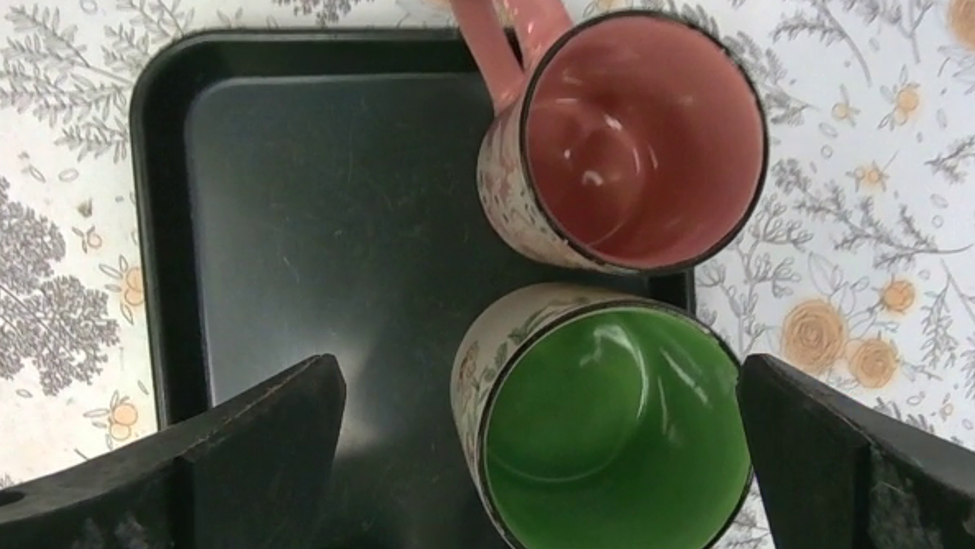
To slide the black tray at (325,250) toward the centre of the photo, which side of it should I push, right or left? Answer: left
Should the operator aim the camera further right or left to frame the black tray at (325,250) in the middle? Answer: left
